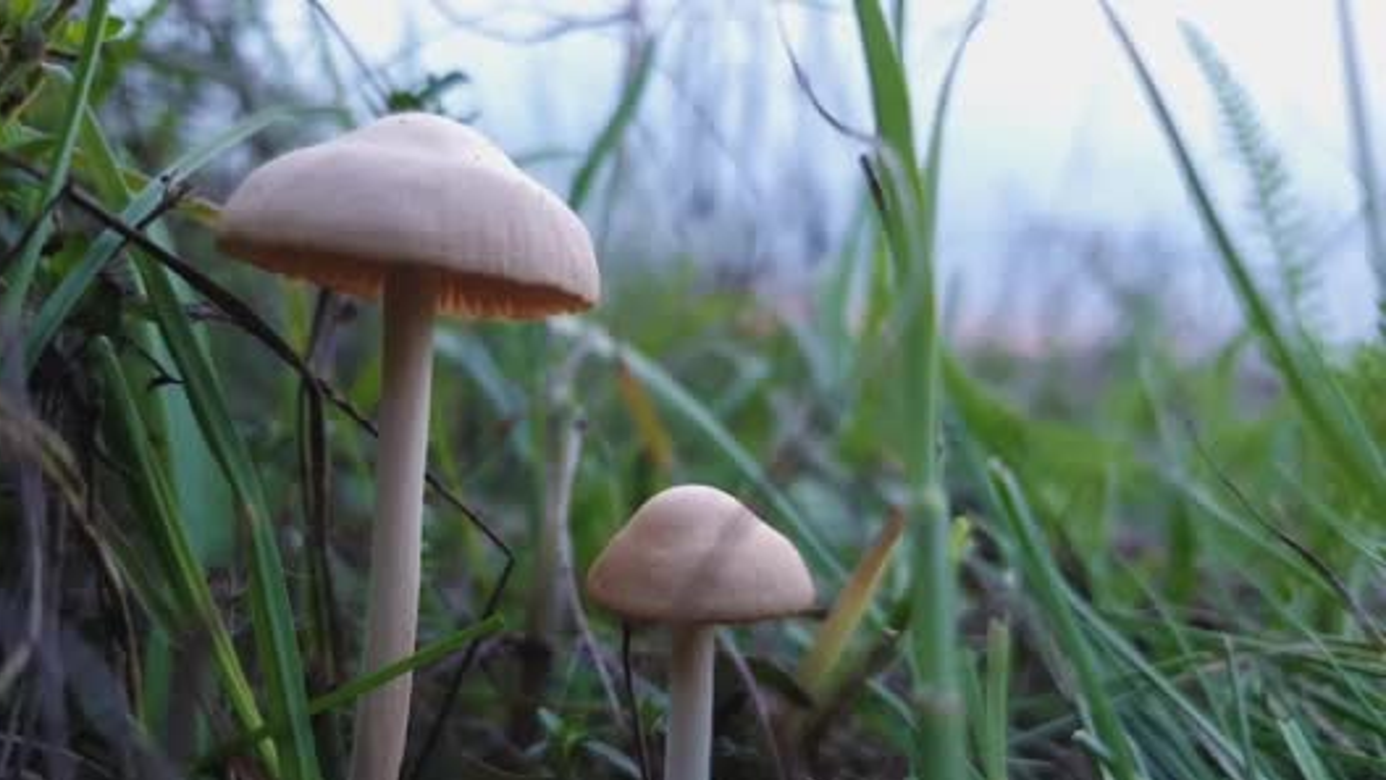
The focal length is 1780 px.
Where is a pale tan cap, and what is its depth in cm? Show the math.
Pixel: (416, 221)
Edge pixels: (234, 190), (591, 250)
Span in the image = sqrt((591 - 234)**2 + (250 - 190)**2) = 362 px
Actual span ~ 4.0 cm
Distance from the camera = focal length * actual span / span in the image = 1780 * 4.0 / 362 = 19.7 cm
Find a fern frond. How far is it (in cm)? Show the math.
Pixel: (1261, 179)
Edge pixels: (1190, 24), (1305, 311)
Span in the image = sqrt((1305 - 1190)**2 + (311 - 24)**2) = 309 px
Actual span ~ 4.8 cm
Distance from the camera = focal length * actual span / span in the image = 1780 * 4.8 / 309 = 27.7 cm
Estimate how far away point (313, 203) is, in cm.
19.1
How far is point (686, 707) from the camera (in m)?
0.238
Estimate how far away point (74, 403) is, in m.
0.212
